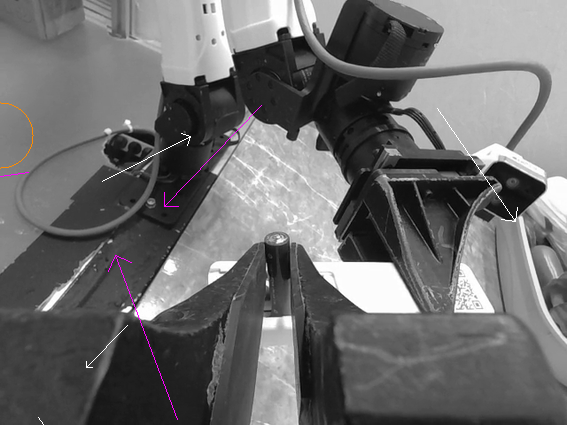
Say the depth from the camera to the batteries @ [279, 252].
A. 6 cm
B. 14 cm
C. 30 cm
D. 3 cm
B
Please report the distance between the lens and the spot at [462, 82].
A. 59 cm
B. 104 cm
A
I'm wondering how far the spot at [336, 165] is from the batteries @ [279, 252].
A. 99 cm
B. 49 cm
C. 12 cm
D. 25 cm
B
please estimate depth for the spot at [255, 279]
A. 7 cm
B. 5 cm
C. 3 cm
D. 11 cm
D
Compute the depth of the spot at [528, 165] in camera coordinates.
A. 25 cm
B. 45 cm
A
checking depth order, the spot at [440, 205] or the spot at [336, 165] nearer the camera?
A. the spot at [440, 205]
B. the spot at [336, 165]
A
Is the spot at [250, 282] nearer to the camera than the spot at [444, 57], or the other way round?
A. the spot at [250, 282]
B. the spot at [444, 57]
A
